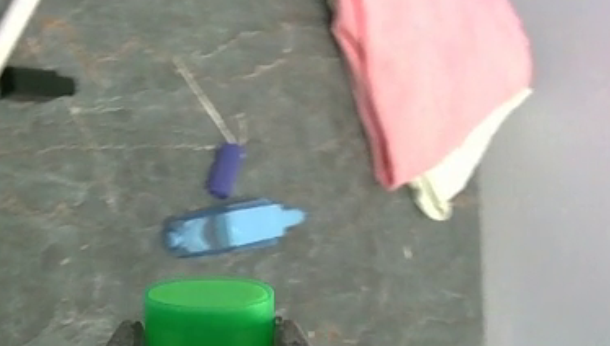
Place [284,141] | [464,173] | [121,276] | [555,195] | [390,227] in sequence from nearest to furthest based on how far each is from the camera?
1. [121,276]
2. [284,141]
3. [390,227]
4. [464,173]
5. [555,195]

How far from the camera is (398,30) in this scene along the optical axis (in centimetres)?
51.7

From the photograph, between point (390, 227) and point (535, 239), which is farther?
point (535, 239)

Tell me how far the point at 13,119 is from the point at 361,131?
0.285m

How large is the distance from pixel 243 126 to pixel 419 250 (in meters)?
0.225

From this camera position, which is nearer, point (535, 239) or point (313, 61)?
point (313, 61)

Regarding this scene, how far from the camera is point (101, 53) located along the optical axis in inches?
13.08

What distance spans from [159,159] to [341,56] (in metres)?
0.200

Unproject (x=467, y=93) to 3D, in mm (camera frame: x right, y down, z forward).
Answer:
(126, -61, 587)

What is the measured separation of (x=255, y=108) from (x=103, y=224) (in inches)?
5.40

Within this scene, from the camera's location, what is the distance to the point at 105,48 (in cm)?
33.4

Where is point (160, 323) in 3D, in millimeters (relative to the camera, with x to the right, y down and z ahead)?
(-28, 29, 133)

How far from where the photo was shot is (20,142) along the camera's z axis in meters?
0.288

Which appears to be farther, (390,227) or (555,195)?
(555,195)

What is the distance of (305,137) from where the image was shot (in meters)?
0.463

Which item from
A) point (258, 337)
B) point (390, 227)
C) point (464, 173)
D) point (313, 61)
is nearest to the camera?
point (258, 337)

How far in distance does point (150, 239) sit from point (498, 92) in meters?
0.384

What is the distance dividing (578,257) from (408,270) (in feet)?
0.666

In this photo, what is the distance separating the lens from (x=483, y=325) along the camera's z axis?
2.172 ft

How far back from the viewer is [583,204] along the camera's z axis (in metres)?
0.675

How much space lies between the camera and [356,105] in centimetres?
51.9

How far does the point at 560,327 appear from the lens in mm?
665

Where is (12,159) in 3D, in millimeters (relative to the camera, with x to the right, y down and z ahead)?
(-122, -6, 284)
